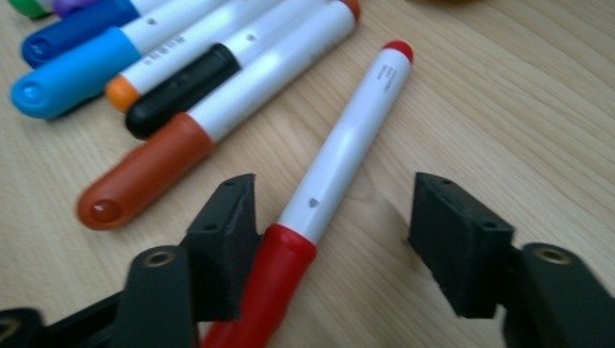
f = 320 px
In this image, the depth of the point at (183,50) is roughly 12.3 cm.
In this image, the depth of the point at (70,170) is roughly 11.7 cm.
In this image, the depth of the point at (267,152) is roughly 12.0 cm.
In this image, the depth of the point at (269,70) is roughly 12.0 cm.
